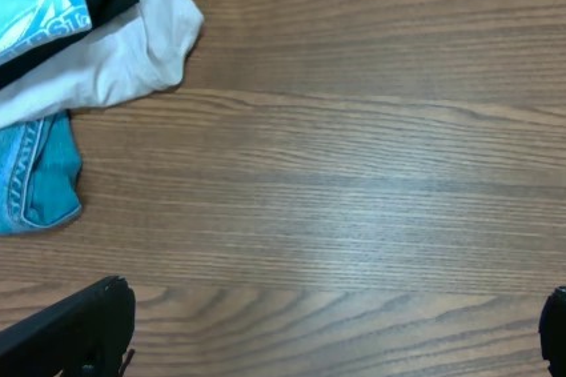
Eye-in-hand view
> Estimate the left/right move needed to align the gripper with the cloth @ x=7, y=13.
[a] right 8 inches [b] left 8 inches
[b]
> Would the hand remain short of the cloth @ x=7, y=13 following a 15 inches forward move along its axis?
[a] Yes [b] No
[b]
